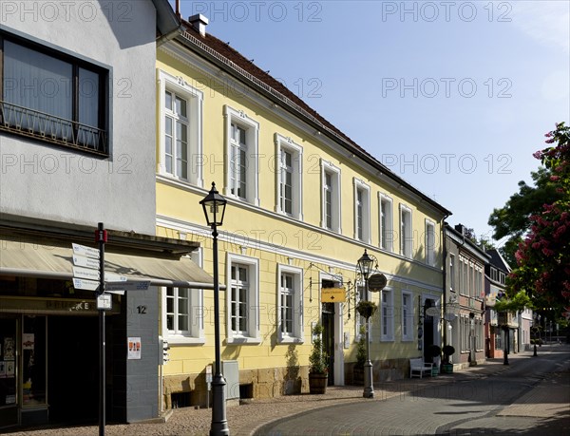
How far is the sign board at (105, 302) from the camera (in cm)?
845.3
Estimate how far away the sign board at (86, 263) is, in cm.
841.8
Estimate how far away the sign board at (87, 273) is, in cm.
840.6
